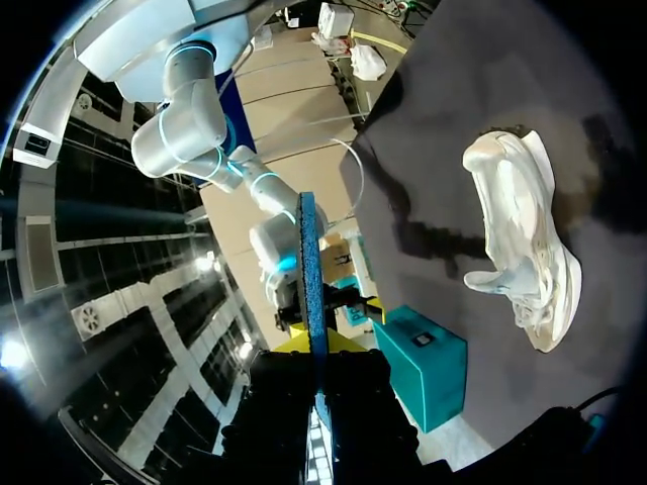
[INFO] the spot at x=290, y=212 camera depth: 18.0 in
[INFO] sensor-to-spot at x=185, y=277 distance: 218.8 in
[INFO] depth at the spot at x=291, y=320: 11.8 in
